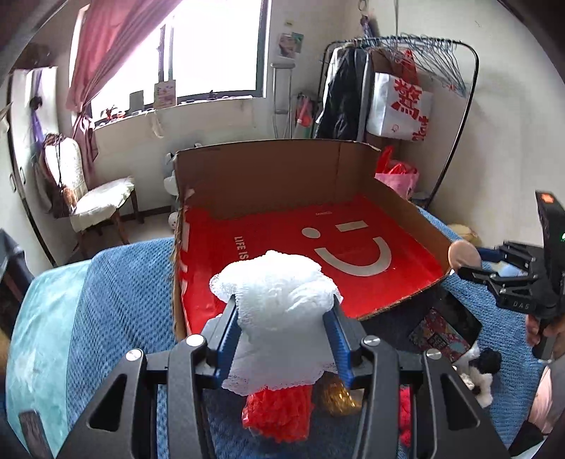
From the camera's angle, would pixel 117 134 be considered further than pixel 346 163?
Yes

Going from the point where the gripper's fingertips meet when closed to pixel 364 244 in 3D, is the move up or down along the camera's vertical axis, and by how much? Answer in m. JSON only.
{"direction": "up", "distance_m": 0.036}

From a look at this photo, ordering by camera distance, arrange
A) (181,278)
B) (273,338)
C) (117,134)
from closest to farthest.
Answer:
(273,338)
(181,278)
(117,134)

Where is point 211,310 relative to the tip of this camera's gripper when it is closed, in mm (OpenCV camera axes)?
(-76, 35, 85)

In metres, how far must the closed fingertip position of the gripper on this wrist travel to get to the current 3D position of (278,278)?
0.030

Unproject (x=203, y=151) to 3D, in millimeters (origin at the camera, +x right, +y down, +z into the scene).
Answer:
(-121, -142, 291)

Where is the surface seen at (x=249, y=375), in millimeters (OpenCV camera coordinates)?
(-18, 70, 101)

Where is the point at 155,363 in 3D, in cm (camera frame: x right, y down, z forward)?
(-4.7, 4.3, 6.1)

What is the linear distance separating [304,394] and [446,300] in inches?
6.92

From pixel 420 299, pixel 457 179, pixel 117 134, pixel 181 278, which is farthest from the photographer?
pixel 117 134

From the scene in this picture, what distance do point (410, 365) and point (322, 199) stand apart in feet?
1.271

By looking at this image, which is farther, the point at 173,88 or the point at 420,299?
the point at 173,88

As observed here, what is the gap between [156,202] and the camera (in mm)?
1648

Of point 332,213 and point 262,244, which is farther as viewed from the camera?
point 332,213

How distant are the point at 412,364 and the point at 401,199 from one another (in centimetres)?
33.8

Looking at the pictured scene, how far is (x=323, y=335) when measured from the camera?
4.02 inches

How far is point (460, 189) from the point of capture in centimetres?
78.3

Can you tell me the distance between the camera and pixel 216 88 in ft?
4.466

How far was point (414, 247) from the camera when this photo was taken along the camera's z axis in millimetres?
315

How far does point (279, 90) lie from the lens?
1397 millimetres

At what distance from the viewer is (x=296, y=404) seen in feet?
0.411

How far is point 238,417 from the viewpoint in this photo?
5.74 inches

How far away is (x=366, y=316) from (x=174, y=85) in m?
1.903

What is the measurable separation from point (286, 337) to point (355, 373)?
1.71 inches

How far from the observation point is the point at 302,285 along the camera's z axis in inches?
4.16

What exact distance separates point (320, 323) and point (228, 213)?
0.309 metres

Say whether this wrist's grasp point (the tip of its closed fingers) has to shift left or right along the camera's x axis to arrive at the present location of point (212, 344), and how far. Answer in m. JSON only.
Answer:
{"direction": "left", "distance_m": 0.026}
